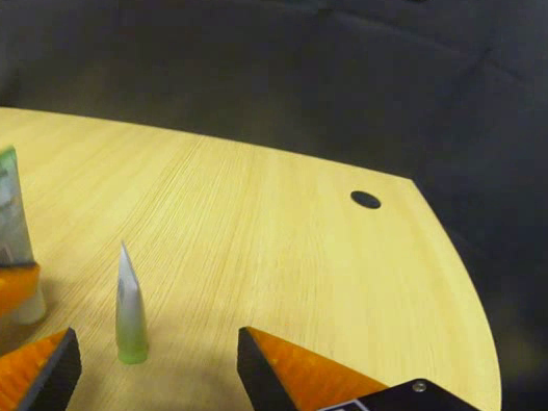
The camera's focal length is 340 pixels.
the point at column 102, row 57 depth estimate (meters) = 0.504
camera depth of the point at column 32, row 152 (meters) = 0.448
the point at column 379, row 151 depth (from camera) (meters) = 0.602
